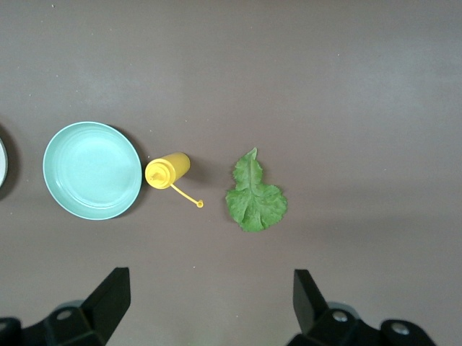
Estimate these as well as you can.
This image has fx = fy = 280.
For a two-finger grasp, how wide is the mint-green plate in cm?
19.8 centimetres

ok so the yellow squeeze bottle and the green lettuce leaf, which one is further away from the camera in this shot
The green lettuce leaf

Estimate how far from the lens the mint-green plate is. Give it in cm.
56.6 centimetres

